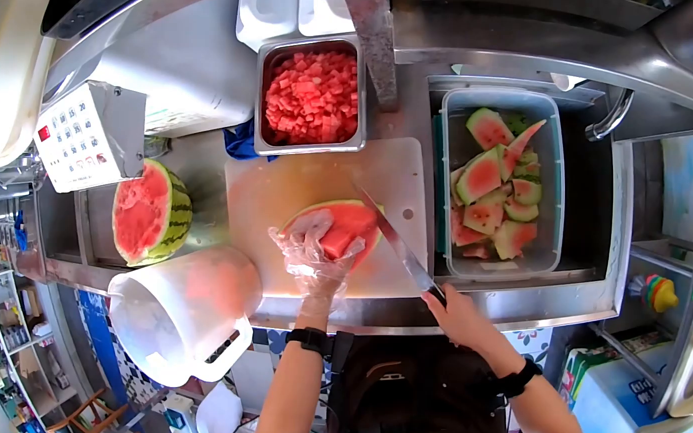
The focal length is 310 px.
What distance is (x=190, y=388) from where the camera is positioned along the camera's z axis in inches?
63.98

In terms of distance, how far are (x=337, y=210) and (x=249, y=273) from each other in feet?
0.729

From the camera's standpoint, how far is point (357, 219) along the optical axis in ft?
1.549

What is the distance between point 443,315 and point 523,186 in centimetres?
37.6

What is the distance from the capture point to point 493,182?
1.973ft

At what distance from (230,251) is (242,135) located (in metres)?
0.226

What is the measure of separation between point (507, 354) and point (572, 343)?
1394 millimetres

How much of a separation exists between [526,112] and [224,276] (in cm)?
72.4

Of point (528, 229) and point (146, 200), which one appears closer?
point (146, 200)

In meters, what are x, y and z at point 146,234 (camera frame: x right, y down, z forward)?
(-0.359, 0.030, 0.466)

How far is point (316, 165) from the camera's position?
1.806 feet

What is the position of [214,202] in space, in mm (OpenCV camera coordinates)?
(-282, -32, 613)

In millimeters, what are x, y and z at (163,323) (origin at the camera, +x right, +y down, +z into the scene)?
(-335, 192, 462)

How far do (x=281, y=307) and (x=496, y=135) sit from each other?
59.8cm

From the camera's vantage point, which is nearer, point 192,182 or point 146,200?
point 146,200

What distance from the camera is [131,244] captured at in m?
0.502

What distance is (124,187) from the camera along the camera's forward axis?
1.685ft

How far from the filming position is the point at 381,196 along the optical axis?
53.4cm

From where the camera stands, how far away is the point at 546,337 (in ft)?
4.170

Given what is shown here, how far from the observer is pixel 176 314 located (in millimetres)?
343
